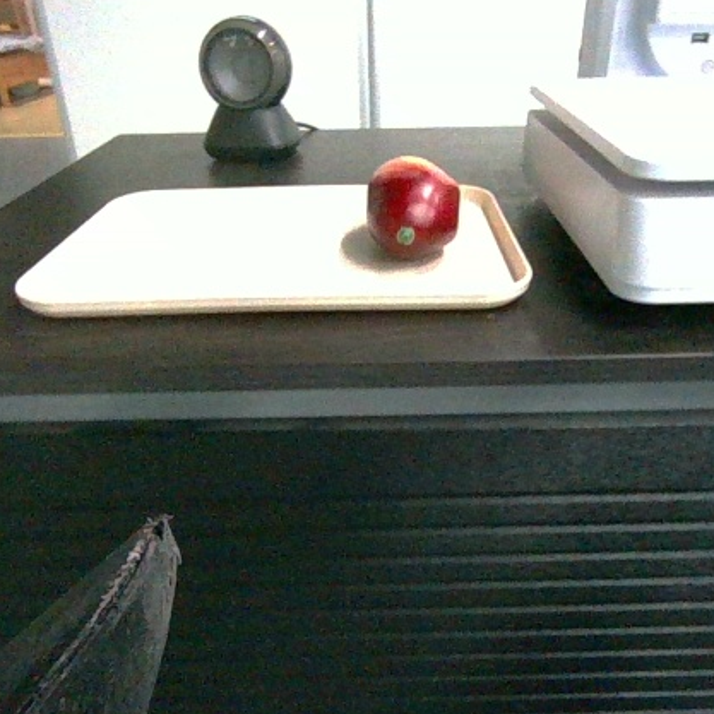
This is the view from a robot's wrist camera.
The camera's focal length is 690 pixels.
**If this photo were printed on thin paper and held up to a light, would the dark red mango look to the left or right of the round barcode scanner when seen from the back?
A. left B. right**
A

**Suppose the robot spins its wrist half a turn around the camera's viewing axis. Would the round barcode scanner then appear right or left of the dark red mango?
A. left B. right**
B

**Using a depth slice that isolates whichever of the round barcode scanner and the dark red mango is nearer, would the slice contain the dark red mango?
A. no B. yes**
B

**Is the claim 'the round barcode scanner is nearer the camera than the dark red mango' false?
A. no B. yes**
B

